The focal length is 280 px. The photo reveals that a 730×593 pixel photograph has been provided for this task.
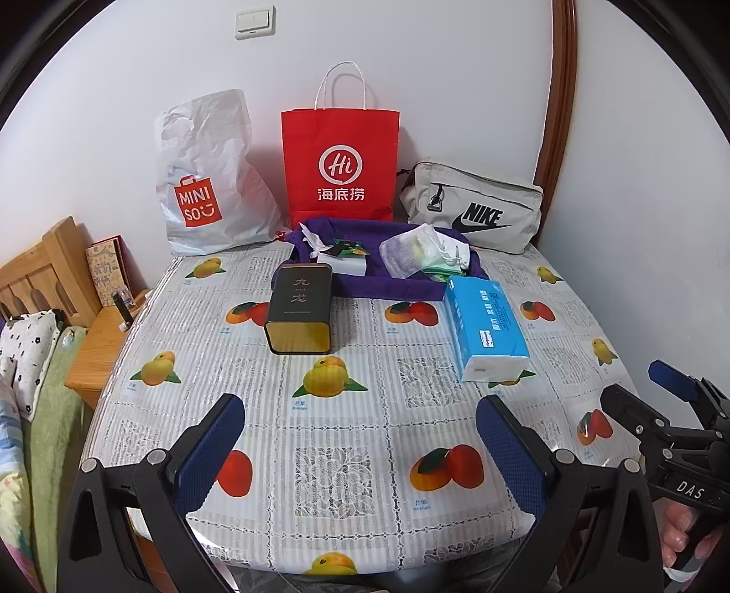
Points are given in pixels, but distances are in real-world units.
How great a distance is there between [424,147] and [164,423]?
0.76m

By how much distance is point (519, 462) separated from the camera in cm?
7.0

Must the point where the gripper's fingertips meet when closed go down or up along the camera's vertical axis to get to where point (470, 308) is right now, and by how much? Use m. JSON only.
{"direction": "up", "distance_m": 0.047}

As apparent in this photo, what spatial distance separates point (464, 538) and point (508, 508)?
0.197ft

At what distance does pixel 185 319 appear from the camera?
0.39 m

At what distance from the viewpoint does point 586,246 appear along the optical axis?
1.853 ft

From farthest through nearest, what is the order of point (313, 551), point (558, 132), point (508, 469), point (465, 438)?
point (558, 132) > point (465, 438) > point (313, 551) > point (508, 469)

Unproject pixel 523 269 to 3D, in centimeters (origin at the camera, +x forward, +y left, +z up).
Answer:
(55.0, -36.8, 10.7)

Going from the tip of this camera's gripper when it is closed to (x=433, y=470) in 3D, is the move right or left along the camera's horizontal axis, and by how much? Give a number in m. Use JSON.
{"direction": "right", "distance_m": 0.077}

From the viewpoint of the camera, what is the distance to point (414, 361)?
0.36 m

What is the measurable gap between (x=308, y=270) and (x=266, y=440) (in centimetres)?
23.4

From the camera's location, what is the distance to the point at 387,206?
0.57 meters

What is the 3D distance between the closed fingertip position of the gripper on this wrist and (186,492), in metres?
0.09

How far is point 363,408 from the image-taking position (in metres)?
0.31

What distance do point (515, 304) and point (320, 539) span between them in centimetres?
47.3

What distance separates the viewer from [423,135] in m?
0.58

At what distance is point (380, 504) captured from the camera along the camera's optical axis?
0.23 metres

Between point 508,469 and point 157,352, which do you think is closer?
point 508,469

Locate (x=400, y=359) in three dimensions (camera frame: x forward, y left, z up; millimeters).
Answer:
(364, -53, -56)

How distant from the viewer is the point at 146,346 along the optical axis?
0.34 metres

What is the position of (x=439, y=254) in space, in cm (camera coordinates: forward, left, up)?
(45.1, -13.2, 10.5)

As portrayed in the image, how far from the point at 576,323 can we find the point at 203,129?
30.25 inches

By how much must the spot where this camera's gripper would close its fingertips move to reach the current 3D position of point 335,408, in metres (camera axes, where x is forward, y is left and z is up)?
(0.176, 0.028, -0.069)

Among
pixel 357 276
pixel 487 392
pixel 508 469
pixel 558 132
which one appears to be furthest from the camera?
pixel 558 132

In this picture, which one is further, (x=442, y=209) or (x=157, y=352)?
(x=442, y=209)

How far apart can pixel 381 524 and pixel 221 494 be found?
16.4 centimetres
